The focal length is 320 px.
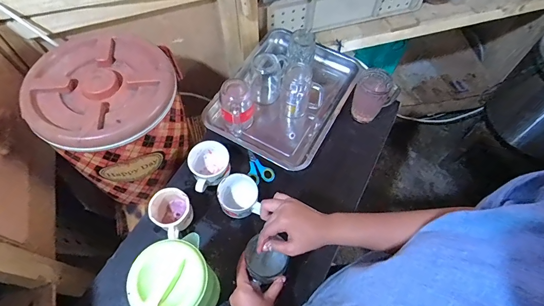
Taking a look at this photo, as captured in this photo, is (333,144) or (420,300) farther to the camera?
(333,144)

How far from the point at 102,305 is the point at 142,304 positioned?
241 mm

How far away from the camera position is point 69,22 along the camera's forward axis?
28.37 inches

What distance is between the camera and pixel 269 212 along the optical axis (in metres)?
0.544

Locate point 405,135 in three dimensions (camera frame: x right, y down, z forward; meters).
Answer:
(0.707, -0.094, 1.702)

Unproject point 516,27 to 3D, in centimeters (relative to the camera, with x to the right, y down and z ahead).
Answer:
(112.7, -57.7, 148.8)

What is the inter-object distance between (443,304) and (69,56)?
0.728 metres

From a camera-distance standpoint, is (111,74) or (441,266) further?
(111,74)

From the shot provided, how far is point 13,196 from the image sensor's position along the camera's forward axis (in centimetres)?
61.0

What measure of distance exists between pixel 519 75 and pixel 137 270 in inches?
52.43

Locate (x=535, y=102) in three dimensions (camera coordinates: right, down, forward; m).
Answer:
(0.857, -0.165, 1.050)

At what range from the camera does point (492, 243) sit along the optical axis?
266 millimetres

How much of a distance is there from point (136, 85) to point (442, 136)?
153.9 cm

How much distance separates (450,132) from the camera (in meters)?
1.657

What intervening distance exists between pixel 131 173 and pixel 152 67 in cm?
22.4

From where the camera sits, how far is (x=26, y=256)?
601 mm

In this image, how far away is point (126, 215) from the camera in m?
0.809

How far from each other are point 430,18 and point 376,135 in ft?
1.836

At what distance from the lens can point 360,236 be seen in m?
0.495

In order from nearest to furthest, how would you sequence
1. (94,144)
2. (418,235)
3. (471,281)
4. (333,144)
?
1. (471,281)
2. (418,235)
3. (94,144)
4. (333,144)

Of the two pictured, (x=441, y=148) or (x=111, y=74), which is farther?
(x=441, y=148)

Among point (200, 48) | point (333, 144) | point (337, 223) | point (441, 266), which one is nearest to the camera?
point (441, 266)

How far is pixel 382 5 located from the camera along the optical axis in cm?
103.0
